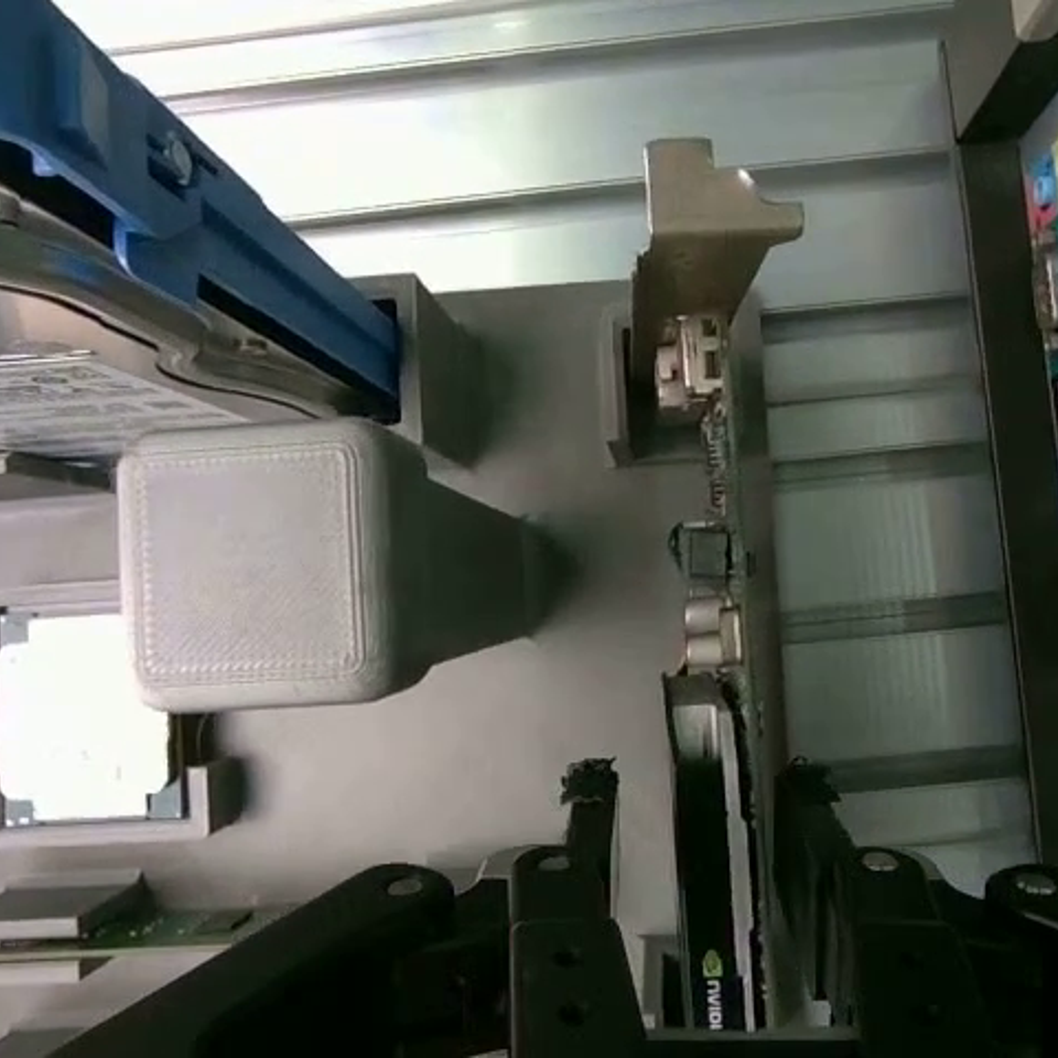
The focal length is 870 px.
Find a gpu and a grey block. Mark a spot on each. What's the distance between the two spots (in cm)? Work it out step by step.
Gpu: pixel (715, 884), depth ≈ 14.5 cm
Grey block: pixel (261, 563), depth ≈ 8.4 cm
Gap across the image ≈ 7.4 cm
Depth gap = 14.5 − 8.4 = 6.1 cm
Straight-line distance = √(gap across the image² + depth gap²) = √(7.4² + 6.1²) = 9.6 cm
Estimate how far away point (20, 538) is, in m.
0.225
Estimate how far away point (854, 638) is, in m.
0.226
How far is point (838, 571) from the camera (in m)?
0.227
